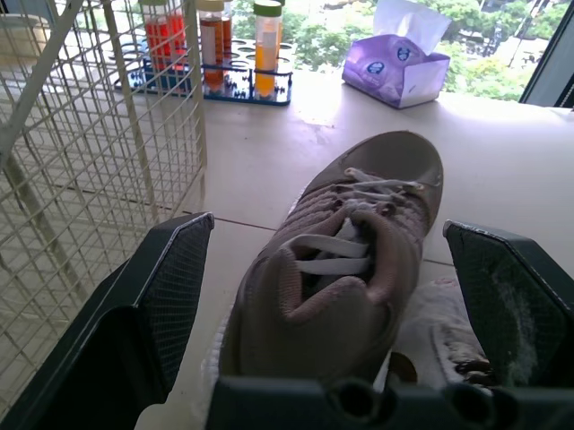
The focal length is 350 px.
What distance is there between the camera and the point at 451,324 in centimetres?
15.9

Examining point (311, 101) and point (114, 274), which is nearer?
point (114, 274)

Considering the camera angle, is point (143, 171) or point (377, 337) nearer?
point (377, 337)

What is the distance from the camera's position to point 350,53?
549 millimetres

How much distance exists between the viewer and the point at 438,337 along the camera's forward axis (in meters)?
0.15

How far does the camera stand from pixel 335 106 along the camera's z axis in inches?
18.67

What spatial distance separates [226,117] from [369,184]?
0.28m

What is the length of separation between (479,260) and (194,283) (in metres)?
0.07

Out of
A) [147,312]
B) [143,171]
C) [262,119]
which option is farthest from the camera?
[262,119]

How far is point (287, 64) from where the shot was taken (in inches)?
20.05

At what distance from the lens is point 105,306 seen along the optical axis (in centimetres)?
5.8

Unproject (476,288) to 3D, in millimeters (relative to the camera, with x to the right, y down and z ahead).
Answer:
(46, 18, 83)

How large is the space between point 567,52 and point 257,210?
86.7 centimetres

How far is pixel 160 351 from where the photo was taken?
6.5cm

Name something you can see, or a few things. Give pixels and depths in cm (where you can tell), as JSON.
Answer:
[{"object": "wire basket", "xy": [100, 152]}, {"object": "small white shoe", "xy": [430, 337], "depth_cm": 15.3}, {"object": "purple tissue box", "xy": [398, 58], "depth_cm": 49.9}, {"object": "grey-brown shoe", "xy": [345, 268]}]

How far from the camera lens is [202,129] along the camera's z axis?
0.854 ft

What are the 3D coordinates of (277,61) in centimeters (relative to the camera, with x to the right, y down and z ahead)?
(-1.5, -21.6, 49.4)

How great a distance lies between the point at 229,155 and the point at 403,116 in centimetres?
24.7
